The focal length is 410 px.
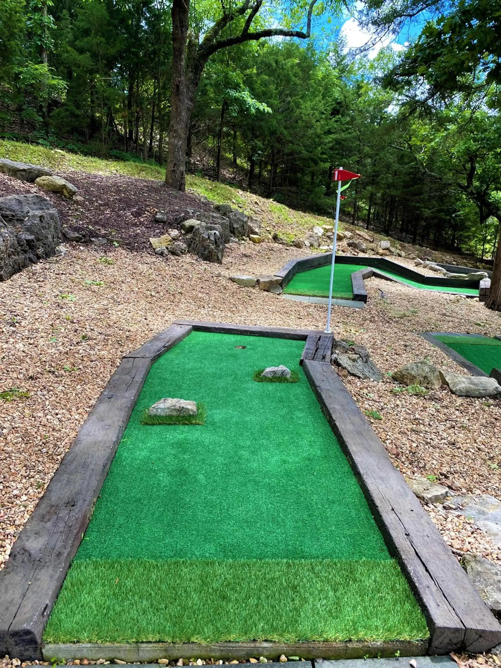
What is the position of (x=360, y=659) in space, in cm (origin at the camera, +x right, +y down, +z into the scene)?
(34, 100, 125)

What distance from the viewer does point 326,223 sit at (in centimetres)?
1530

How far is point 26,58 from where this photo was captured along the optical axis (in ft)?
35.2

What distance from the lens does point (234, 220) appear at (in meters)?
10.2

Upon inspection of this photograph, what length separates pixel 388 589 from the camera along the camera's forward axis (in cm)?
145

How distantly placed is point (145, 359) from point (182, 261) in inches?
156

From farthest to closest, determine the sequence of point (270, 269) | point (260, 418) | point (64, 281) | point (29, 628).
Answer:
point (270, 269) → point (64, 281) → point (260, 418) → point (29, 628)

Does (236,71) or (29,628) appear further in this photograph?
(236,71)

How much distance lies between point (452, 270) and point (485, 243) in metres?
12.1

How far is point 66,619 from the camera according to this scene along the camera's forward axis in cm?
128

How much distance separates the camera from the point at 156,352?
3494 millimetres

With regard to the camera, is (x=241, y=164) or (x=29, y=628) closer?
(x=29, y=628)

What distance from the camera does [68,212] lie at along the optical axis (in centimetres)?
677

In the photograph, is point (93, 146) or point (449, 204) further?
point (449, 204)

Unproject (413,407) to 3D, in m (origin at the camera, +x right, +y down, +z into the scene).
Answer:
(1.27, 0.57, 3.14)

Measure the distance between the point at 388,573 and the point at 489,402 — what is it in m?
2.30

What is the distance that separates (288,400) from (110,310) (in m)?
2.55

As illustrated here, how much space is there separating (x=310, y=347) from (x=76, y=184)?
262 inches

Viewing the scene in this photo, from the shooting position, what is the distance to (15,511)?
1.77 m

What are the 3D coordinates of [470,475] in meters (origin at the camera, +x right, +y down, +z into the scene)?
(1.28, 0.82, 2.36)

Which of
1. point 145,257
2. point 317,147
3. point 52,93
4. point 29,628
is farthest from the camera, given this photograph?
point 317,147

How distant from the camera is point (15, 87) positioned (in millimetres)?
10102

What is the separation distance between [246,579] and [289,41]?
1905cm
